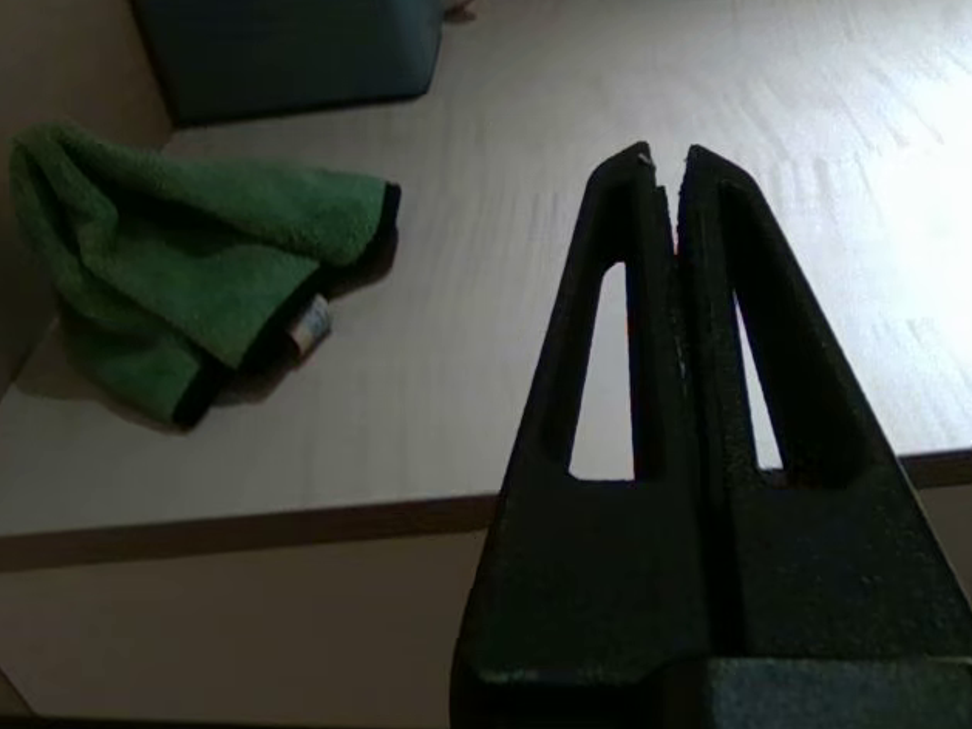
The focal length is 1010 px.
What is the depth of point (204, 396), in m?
0.406
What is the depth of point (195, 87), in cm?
60.2
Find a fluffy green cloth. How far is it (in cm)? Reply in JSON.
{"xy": [193, 249], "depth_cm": 42.1}
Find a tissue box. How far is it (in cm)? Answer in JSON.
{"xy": [289, 10], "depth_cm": 57.6}
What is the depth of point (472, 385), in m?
0.404
